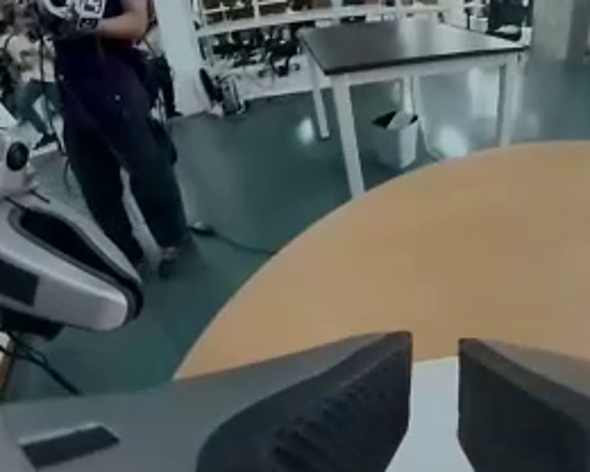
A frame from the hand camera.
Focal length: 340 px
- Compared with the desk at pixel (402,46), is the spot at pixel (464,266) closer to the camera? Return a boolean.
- True
